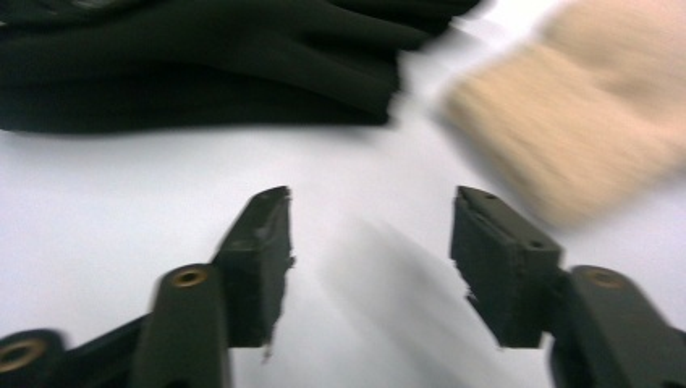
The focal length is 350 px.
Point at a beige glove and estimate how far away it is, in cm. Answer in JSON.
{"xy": [584, 136], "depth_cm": 12.8}
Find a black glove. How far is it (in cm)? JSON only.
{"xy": [201, 67], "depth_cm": 14.1}
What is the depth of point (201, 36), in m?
0.13
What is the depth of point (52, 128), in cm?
15.6
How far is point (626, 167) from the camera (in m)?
0.12
